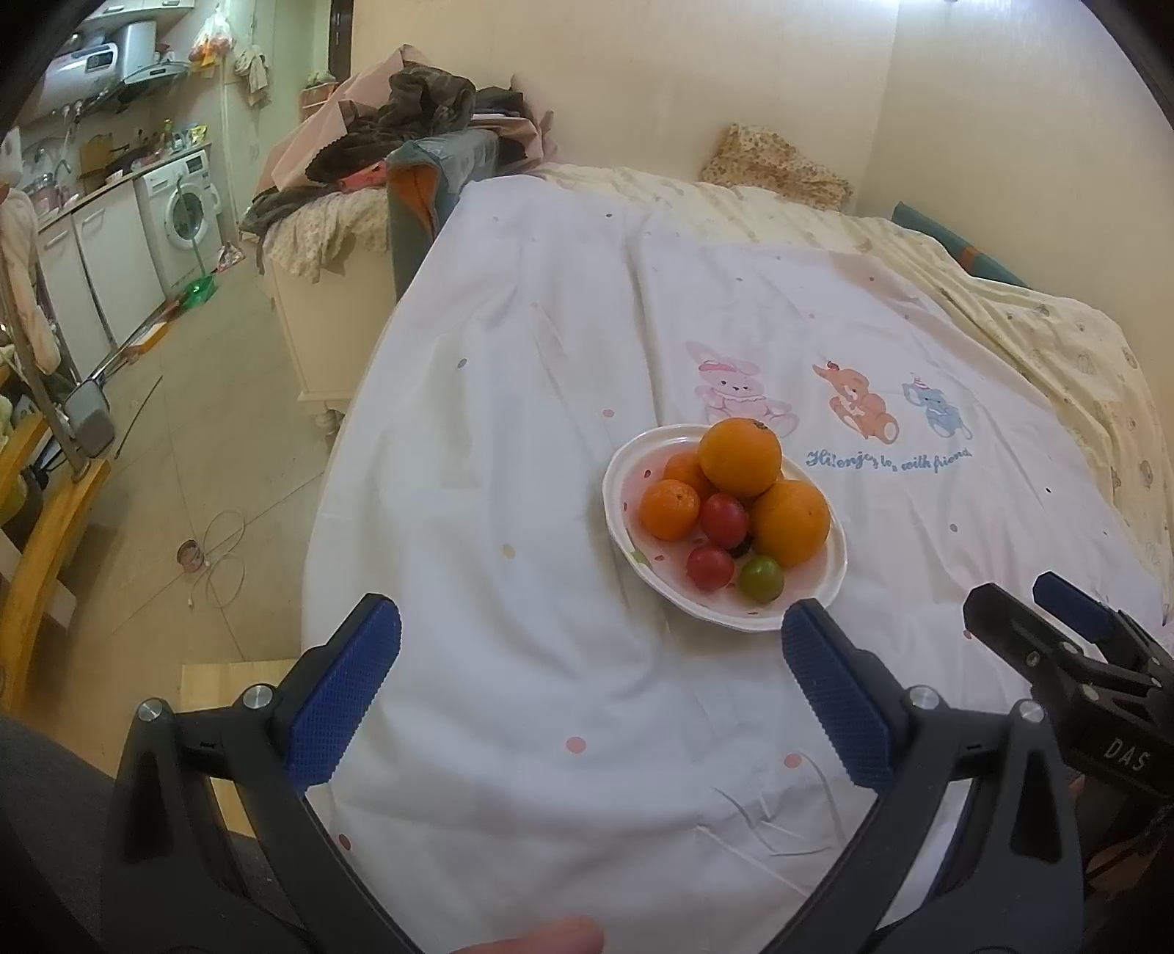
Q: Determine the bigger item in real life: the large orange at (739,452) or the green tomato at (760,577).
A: large orange
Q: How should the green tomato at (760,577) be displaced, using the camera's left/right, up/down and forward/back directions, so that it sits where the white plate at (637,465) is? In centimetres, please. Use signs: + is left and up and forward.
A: (7.9, 7.8, 7.0)
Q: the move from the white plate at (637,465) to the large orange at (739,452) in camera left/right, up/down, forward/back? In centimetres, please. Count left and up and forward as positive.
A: (-6.6, 0.9, -5.6)
